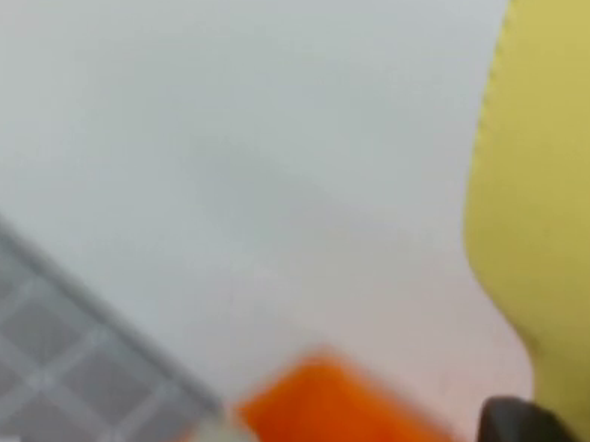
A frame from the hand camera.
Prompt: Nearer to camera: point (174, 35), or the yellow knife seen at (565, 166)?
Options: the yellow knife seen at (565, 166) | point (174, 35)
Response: the yellow knife seen at (565, 166)

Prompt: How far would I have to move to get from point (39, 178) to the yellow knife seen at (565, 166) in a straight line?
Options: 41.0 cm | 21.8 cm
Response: 41.0 cm

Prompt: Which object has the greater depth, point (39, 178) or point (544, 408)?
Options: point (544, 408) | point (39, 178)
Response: point (39, 178)

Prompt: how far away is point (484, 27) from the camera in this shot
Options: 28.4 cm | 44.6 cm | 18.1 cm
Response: 28.4 cm

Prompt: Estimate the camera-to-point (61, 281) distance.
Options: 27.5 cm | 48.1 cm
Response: 48.1 cm

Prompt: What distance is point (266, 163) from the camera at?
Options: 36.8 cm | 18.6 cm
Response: 36.8 cm

